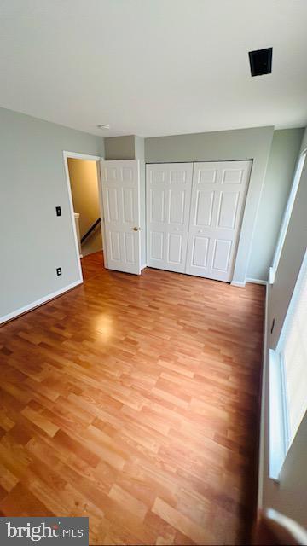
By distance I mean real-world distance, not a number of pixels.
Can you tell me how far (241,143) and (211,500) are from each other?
3651 mm

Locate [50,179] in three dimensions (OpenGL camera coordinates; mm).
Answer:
(-1376, 1250, -2686)

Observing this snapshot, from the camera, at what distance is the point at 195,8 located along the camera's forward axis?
35.3 inches

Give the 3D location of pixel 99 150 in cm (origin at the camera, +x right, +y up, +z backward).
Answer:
(-91, 205, -336)

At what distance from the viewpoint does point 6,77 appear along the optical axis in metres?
1.48

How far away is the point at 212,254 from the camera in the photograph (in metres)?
3.54

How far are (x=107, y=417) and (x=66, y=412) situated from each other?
1.02ft

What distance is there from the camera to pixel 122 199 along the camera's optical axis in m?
3.49

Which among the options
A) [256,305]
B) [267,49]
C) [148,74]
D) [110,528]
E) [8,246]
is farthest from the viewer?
[256,305]

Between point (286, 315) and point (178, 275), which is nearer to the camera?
point (286, 315)

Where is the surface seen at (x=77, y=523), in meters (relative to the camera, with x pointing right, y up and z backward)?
(-0.38, -1.23, -0.99)

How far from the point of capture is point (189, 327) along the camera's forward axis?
7.96ft

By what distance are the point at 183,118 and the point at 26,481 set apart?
3.38 m

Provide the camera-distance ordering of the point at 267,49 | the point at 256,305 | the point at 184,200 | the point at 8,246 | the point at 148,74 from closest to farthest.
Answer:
the point at 267,49 → the point at 148,74 → the point at 8,246 → the point at 256,305 → the point at 184,200

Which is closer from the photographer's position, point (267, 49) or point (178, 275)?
point (267, 49)

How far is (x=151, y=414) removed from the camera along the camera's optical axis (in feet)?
4.83

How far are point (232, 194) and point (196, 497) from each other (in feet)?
10.9

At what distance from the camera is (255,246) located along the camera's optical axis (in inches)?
133

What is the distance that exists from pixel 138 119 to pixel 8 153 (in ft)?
4.99

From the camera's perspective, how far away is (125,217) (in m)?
3.58

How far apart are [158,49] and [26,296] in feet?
9.16

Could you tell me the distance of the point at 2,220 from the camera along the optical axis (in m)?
2.26

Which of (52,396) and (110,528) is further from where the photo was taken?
(52,396)
